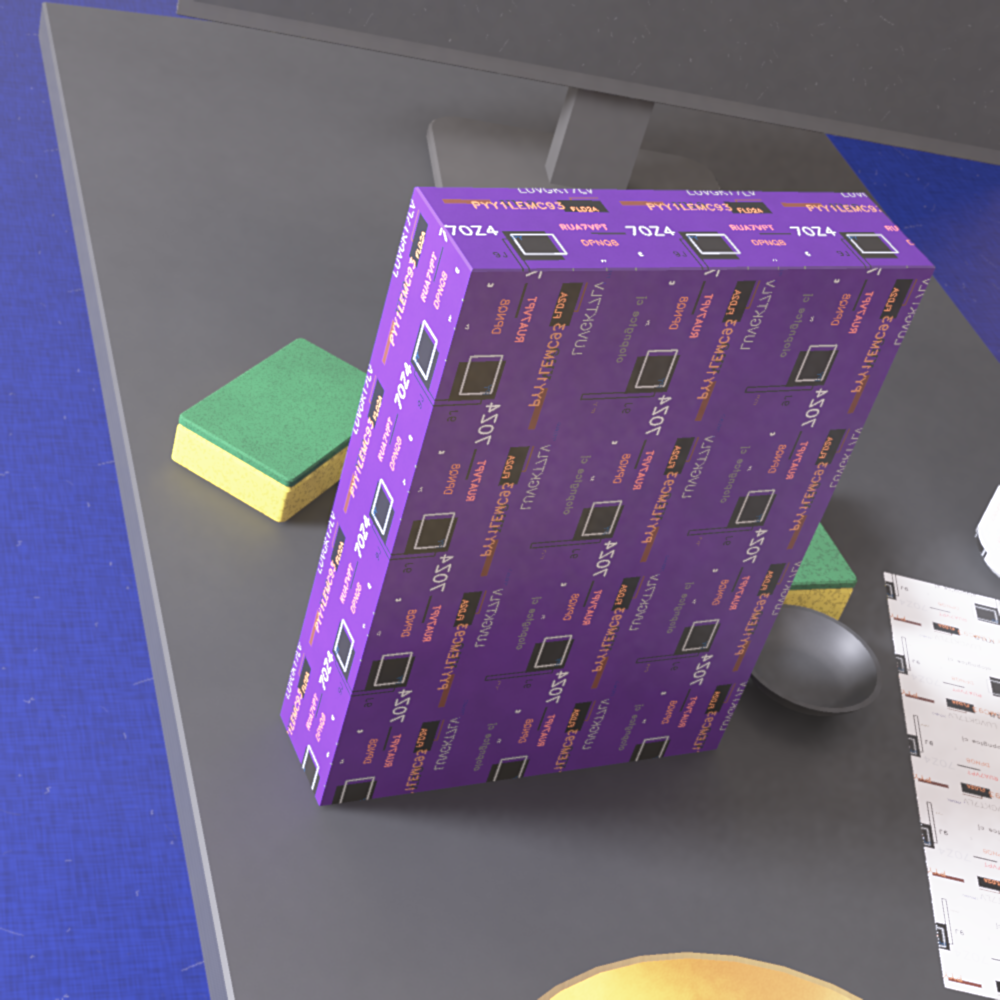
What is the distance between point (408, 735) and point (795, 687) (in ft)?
0.801

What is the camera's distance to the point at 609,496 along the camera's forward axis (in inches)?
30.94

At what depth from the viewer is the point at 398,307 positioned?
0.736 m

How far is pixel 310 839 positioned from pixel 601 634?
0.155m

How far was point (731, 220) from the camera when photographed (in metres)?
0.758

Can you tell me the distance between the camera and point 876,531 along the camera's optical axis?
1.124 metres

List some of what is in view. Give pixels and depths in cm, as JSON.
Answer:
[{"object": "monitor", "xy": [679, 60], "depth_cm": 128.2}, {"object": "sponge", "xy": [275, 429], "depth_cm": 100.3}]

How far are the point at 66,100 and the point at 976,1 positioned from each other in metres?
0.614

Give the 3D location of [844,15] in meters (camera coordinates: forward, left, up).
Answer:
(1.275, -0.230, 0.323)

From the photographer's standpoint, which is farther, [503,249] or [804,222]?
[804,222]

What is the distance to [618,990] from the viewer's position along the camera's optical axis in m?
0.760

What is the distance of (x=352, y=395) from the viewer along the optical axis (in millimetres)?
1045

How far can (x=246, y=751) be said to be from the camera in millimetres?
861

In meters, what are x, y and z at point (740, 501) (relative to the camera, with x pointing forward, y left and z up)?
(0.821, -0.103, -0.001)

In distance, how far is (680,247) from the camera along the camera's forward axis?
0.730 metres

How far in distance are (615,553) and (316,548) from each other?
22.4cm

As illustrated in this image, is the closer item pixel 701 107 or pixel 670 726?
pixel 670 726

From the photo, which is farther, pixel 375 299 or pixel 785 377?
pixel 375 299
